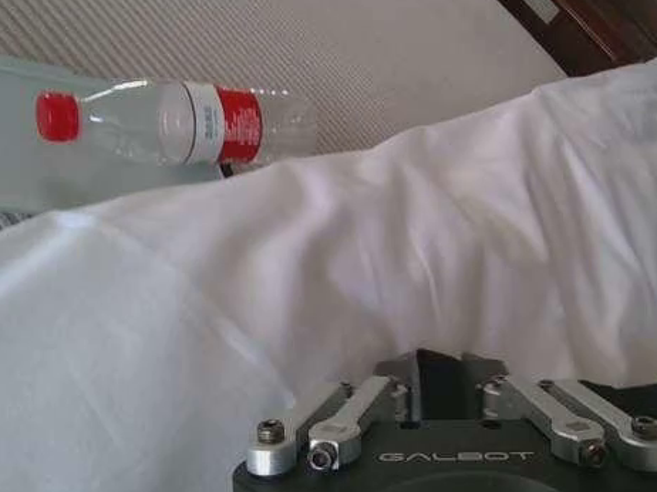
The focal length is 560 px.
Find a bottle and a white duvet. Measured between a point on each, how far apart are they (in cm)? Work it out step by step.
Bottle: pixel (161, 123), depth ≈ 40.5 cm
White duvet: pixel (592, 228), depth ≈ 44.2 cm
Gap in the image plane ≈ 33.3 cm
Depth gap = 44.2 - 40.5 = 3.7 cm
Distance = √(gap in the image plane² + depth gap²) = √(33.3² + 3.7²) = 33.5 cm
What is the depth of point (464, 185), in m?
0.39
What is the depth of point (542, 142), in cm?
49.6
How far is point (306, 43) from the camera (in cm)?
70.2
